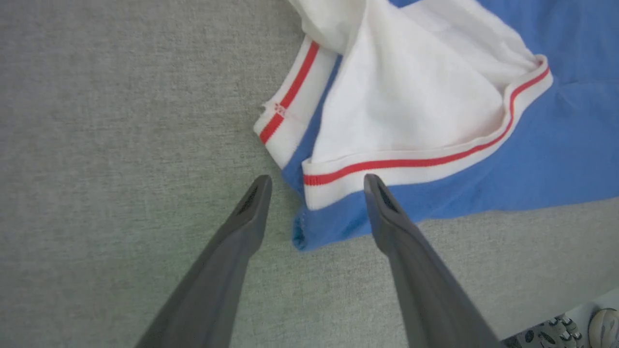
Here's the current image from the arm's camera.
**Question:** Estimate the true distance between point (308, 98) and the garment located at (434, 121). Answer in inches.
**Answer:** About 2.7 inches, straight-line.

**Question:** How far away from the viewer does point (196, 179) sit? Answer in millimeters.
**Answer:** It's 107 millimeters away.

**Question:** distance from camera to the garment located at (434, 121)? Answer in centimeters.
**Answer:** Close to 12.4 centimeters.

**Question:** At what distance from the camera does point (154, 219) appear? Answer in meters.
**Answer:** Its depth is about 0.104 meters.

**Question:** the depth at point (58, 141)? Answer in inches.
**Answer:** Approximately 3.8 inches.

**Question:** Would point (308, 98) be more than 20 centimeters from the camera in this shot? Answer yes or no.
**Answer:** No

